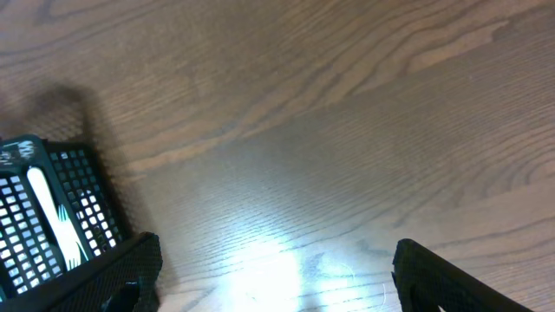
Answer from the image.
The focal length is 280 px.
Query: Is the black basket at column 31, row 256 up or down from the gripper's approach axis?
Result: down
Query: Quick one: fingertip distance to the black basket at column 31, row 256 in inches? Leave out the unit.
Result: 16.9
